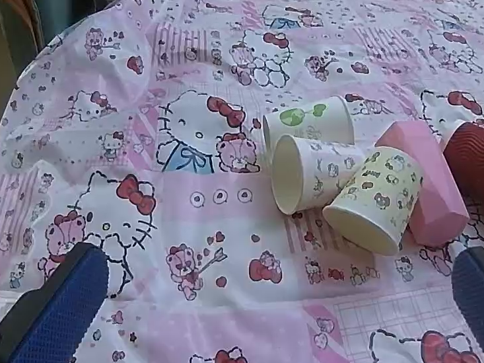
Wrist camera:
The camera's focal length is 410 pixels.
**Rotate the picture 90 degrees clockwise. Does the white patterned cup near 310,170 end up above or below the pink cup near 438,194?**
above

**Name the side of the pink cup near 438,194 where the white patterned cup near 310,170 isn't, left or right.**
right

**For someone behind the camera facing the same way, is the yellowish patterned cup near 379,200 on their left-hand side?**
no

